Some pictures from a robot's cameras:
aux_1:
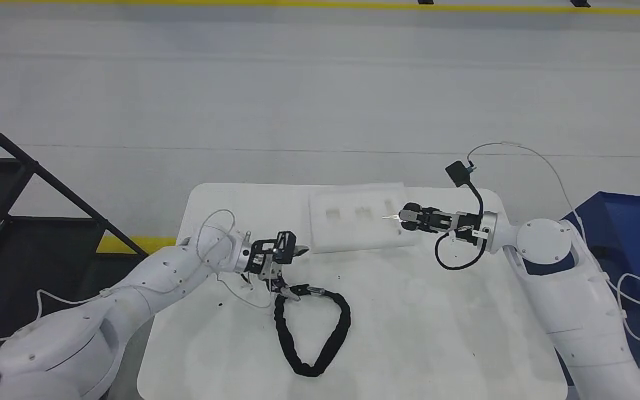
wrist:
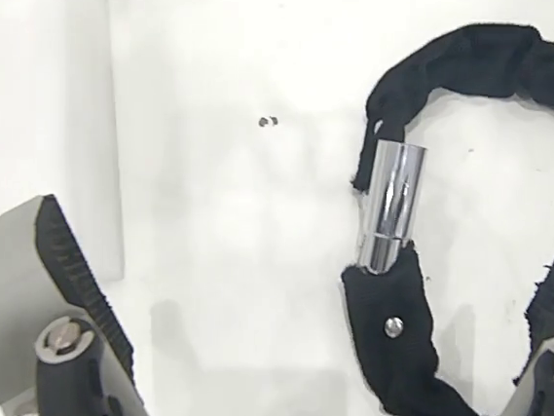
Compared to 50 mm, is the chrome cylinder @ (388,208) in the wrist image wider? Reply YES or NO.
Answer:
NO.
